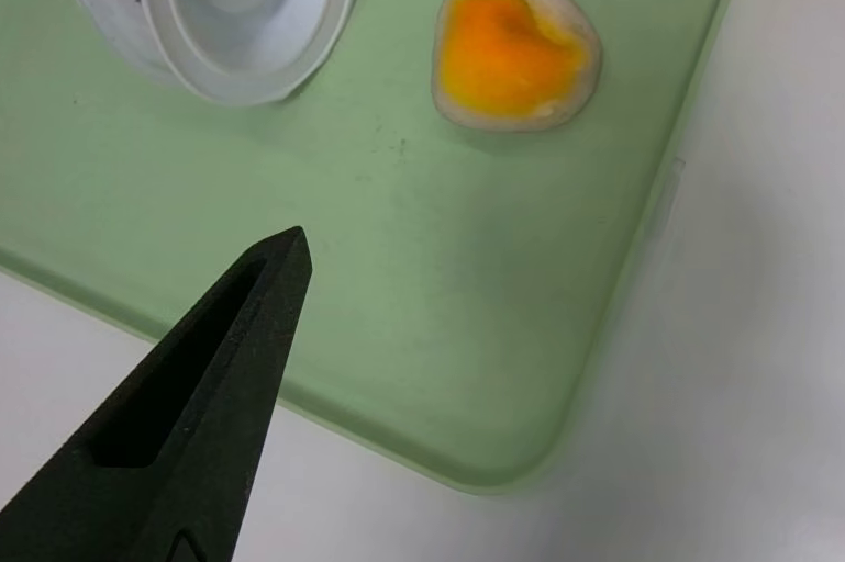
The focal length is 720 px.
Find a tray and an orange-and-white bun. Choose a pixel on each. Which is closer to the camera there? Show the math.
Tray: at (100, 182), depth: about 33.7 cm
Orange-and-white bun: at (515, 34), depth: about 24.4 cm
Compare the depths: 24.4 < 33.7
Closer: orange-and-white bun
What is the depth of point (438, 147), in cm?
28.9
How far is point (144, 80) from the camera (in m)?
0.34
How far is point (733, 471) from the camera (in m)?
0.24
